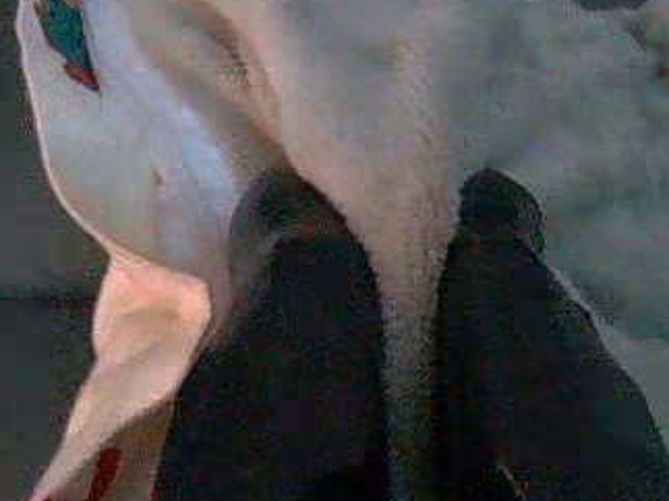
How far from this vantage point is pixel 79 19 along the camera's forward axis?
0.135 meters

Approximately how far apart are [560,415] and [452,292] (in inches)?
0.55

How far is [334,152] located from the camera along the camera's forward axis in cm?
8.3

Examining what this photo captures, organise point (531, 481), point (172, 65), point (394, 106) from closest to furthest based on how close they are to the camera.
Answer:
point (531, 481) → point (394, 106) → point (172, 65)

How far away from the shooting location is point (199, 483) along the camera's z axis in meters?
0.060

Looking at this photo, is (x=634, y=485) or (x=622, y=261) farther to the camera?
(x=622, y=261)

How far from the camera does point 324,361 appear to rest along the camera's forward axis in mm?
64

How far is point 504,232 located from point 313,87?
0.027 meters

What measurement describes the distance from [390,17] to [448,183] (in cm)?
3.5

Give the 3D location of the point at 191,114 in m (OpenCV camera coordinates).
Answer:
(-0.020, -0.019, 0.116)

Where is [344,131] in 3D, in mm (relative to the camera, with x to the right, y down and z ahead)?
(1, -12, 85)

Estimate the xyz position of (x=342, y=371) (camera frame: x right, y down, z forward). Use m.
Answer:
(0.001, 0.009, 0.064)

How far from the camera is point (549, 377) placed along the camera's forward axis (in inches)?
2.55

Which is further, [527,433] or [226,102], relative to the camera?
[226,102]

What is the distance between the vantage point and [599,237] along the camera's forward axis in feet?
0.380

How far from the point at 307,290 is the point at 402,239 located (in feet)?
0.043

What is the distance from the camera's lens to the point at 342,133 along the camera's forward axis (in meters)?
0.085

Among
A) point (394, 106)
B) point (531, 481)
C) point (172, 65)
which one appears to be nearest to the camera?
point (531, 481)

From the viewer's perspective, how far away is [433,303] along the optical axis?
7.5cm

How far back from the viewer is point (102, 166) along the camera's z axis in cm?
13.2

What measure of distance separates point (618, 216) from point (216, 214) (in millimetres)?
56

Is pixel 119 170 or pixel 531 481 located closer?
pixel 531 481
